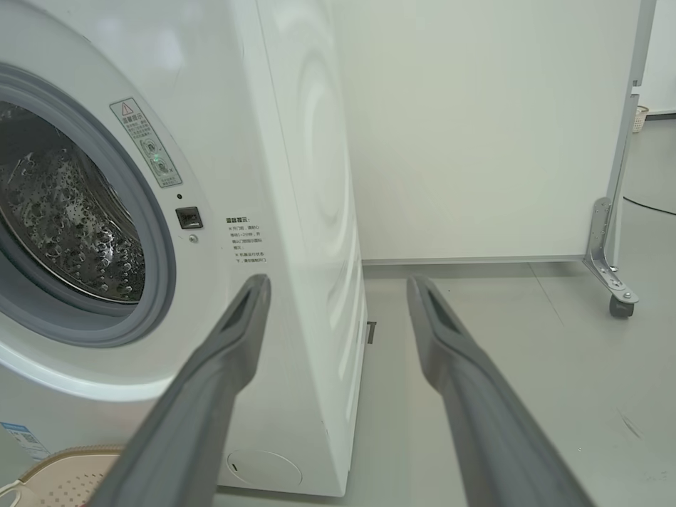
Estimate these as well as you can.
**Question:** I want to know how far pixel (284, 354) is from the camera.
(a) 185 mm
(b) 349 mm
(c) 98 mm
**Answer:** b

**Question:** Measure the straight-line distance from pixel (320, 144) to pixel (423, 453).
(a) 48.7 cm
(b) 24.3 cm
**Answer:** a

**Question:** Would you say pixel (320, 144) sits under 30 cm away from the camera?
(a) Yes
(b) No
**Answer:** b

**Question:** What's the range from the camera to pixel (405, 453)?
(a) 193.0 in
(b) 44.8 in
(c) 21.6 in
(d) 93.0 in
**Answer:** c

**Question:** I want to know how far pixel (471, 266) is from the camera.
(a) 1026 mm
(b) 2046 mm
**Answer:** a

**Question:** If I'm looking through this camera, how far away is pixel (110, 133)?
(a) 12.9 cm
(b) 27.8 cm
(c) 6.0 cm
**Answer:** b

